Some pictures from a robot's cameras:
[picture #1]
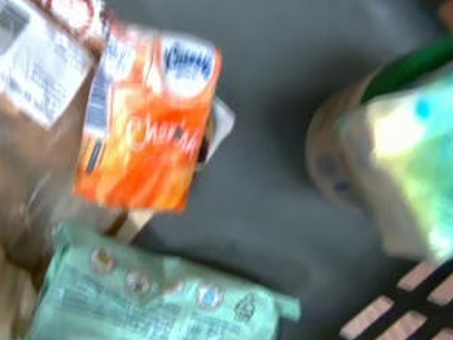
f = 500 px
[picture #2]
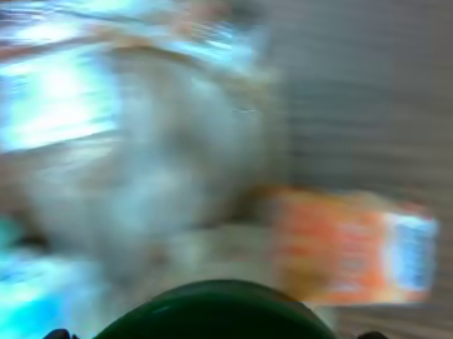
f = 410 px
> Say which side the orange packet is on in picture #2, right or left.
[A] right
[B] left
A
